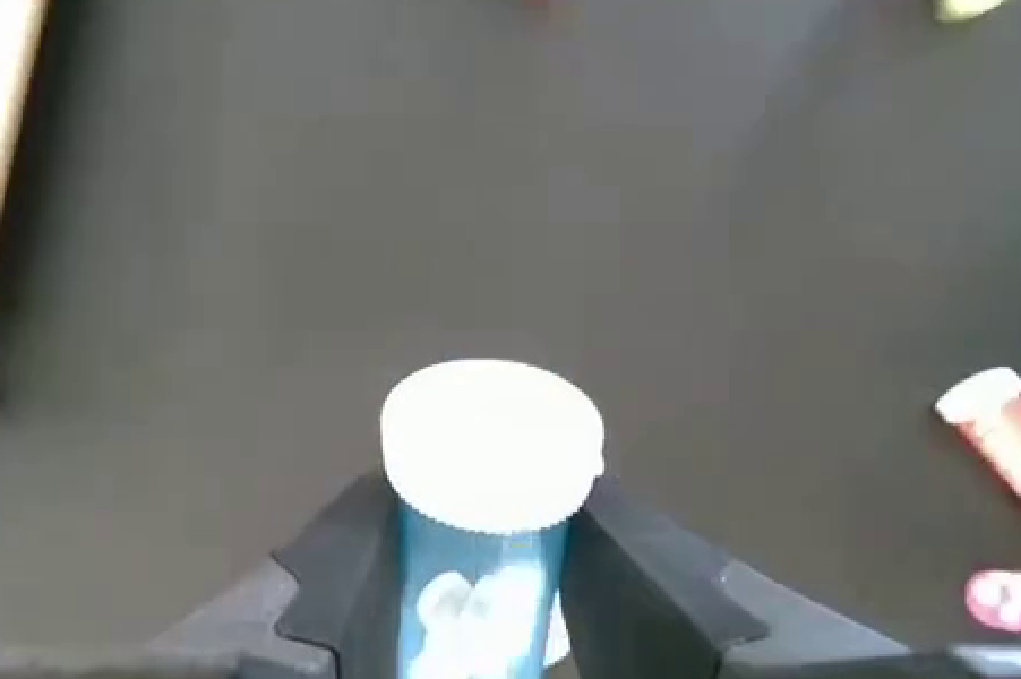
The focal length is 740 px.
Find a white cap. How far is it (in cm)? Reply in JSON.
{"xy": [490, 424], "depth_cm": 9.3}
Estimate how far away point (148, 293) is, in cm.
30.5
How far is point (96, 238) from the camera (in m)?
0.31
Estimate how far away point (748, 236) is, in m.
0.32
